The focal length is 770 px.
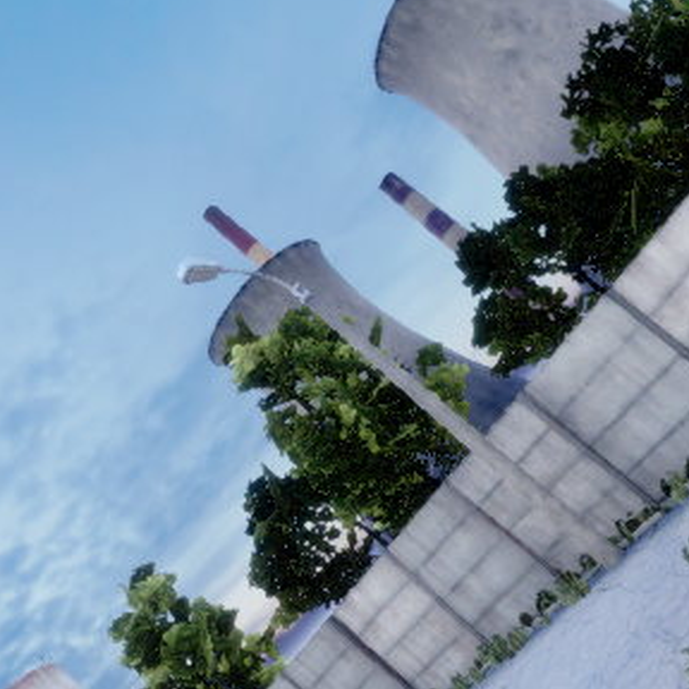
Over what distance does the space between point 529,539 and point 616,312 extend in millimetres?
5632

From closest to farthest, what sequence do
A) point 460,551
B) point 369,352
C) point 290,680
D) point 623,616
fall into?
point 623,616
point 369,352
point 460,551
point 290,680

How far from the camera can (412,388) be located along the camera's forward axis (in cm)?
1609

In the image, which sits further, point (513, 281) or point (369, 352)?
point (513, 281)

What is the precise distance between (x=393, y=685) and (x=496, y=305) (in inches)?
417

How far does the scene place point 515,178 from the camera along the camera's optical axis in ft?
68.8

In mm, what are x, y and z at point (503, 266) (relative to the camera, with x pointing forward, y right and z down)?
(18930, 4022, -1860)

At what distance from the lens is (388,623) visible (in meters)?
19.7

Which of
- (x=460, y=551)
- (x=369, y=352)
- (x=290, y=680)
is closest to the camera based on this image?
(x=369, y=352)

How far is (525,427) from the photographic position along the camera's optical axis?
16.3 meters

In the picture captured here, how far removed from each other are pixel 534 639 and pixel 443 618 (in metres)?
3.24

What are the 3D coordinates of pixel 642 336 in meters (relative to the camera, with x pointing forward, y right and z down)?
(14.84, 5.96, -0.13)

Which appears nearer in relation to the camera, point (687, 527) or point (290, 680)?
point (687, 527)

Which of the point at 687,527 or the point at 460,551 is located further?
the point at 460,551

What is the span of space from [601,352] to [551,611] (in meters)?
5.91

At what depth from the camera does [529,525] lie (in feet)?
55.5

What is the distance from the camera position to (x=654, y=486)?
15438 millimetres

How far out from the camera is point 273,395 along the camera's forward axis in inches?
859

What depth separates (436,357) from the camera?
22.4 meters

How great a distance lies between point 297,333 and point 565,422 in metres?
8.42

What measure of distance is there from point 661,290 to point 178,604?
21.7 metres

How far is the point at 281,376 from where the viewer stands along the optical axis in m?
20.8

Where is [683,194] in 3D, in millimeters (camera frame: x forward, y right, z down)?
(19163, 8649, -3727)
